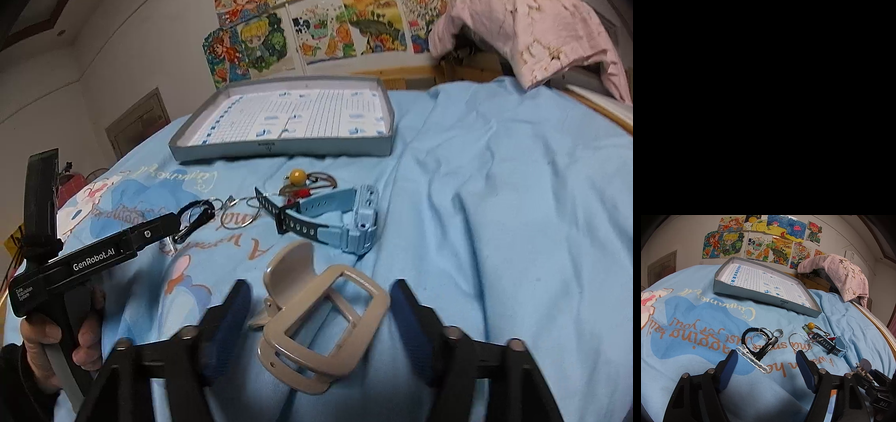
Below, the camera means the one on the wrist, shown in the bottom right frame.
is the white clip at (752,361) more distant from the lens than the tray at (762,295)
Answer yes or no. No
What depth does the camera see pixel (709,356) at? 9.2 cm
In this picture, how far from the camera is pixel (830,302)? 42.3 cm
Is the distance from the camera to pixel (764,406) greater than the distance to pixel (762,361)? Answer yes or no. No
What distance is pixel (771,348) from the camera at? 16.3 cm
Pixel (830,302) and the white clip at (752,361): distance? 48.9 cm
